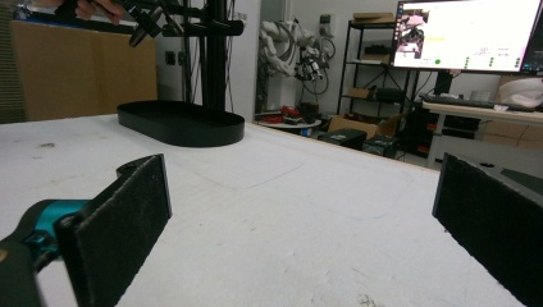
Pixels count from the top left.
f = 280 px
Is the spot at pixel (433,82) further away from the camera than the spot at pixel (439,108)? Return JSON.
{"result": true}
Please report the distance between the lens and the spot at pixel (241,26). Report lengths in feet. Return JSON.
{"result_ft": 1.5}
Which is closer to where the photo was taken from, the spot at pixel (347,15) or the lit monitor at (468,32)? Return JSON.
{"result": "lit monitor at (468,32)"}
Which is closer to the camera if you compare the spot at pixel (60,183) and the spot at pixel (100,87)? Return JSON.
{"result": "spot at pixel (60,183)"}
